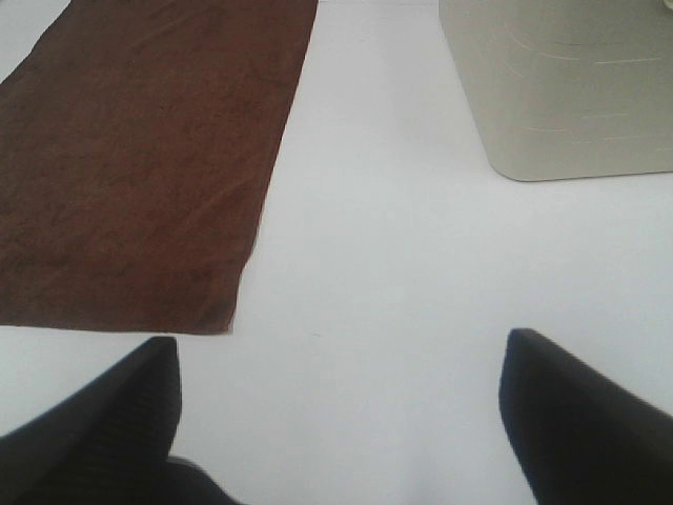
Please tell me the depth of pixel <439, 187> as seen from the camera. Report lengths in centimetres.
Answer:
47.5 centimetres
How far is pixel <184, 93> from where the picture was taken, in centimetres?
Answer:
56.4 centimetres
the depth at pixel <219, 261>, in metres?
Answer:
0.426 metres
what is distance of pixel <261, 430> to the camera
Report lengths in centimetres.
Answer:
34.4 centimetres
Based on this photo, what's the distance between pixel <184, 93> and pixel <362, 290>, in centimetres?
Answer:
30.9 centimetres
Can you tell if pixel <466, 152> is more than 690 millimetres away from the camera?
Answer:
No
